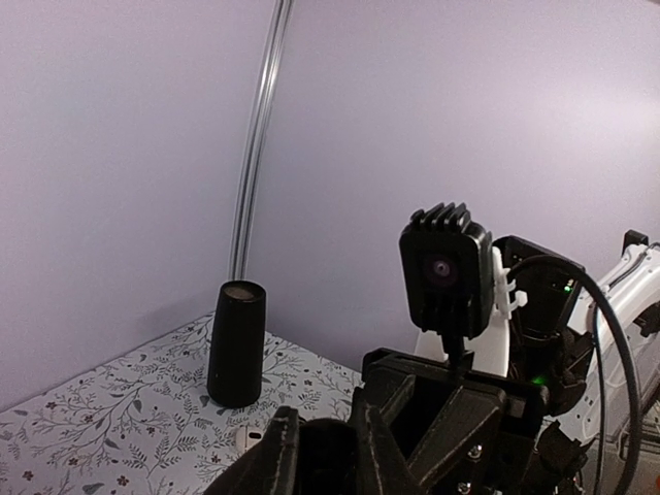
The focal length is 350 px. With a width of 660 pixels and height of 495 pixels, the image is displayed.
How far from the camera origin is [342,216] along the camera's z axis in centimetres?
74.4

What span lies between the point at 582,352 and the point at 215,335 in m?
0.49

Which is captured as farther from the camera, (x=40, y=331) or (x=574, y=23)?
(x=574, y=23)

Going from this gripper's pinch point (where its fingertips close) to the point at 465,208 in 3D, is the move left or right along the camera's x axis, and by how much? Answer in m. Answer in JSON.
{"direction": "right", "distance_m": 0.056}

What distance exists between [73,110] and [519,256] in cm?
56.1

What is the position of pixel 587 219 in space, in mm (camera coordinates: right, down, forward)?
(488, -43, 535)

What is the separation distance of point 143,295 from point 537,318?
0.65 meters

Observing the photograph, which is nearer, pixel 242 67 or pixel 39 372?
pixel 39 372

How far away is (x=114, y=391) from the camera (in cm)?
49.7

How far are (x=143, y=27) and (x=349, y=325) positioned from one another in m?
0.72

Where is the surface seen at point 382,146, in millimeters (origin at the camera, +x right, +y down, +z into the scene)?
(111, -191, 683)

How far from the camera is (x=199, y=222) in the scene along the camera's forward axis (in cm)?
71.9

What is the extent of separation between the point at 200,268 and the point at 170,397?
312mm

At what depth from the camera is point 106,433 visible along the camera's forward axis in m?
0.41

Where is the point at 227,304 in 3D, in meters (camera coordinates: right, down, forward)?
(-0.147, 0.092, 0.502)

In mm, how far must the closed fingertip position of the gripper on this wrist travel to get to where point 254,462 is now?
34

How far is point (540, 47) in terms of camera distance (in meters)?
0.51

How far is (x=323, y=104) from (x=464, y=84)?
0.30 metres

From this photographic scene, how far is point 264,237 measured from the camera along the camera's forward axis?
2.751ft

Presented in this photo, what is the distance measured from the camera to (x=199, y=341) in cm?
70.7

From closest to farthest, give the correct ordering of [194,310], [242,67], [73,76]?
[73,76], [242,67], [194,310]

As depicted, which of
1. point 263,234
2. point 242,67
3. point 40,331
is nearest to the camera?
point 40,331

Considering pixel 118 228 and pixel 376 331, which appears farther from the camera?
pixel 376 331

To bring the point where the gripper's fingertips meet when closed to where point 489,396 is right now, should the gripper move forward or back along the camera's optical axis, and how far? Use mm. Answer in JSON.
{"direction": "forward", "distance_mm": 34}

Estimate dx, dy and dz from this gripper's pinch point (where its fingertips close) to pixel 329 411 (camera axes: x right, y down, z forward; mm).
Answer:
(5, 256, 496)

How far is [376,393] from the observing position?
14.6 cm

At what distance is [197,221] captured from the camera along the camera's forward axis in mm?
712
